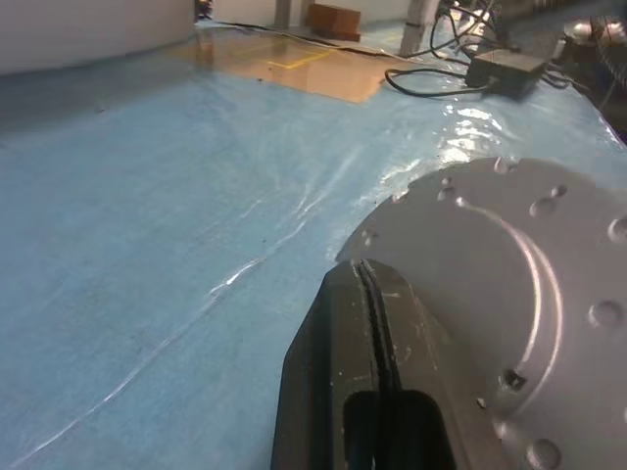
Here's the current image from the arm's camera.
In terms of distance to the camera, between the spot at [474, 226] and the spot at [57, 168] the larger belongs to the spot at [57, 168].
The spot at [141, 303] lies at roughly 19cm from the camera.
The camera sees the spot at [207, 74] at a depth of 54cm.
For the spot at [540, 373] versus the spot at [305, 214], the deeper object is the spot at [305, 214].
